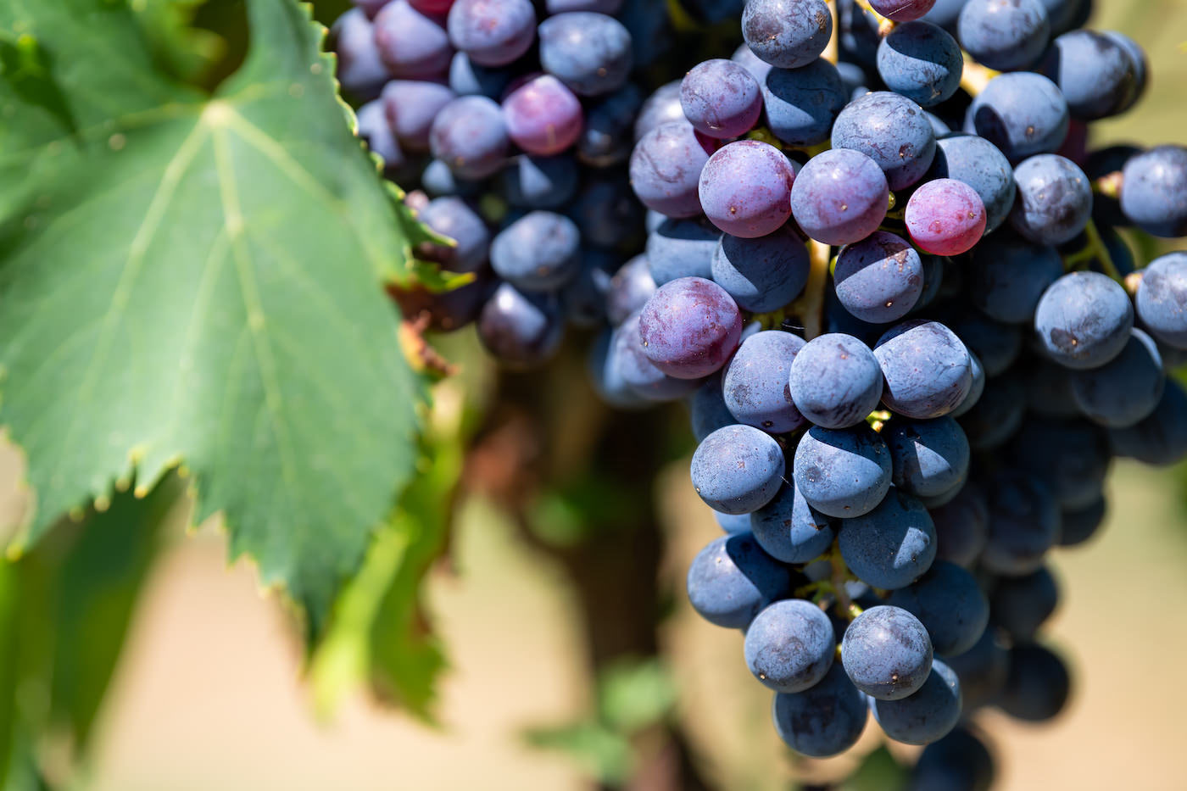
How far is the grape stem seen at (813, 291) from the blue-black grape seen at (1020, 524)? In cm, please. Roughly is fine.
5

